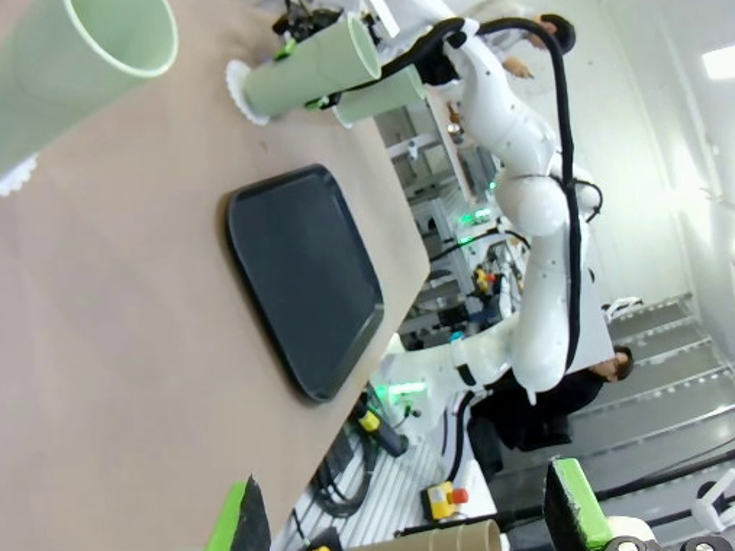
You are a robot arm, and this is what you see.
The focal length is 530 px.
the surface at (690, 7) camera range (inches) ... 115.8
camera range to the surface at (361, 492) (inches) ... 35.2
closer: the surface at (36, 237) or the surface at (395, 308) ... surface at (36, 237)
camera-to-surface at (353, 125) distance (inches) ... 40.1
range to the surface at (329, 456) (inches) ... 32.8
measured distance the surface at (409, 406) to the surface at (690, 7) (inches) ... 143.4
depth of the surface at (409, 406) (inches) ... 43.0
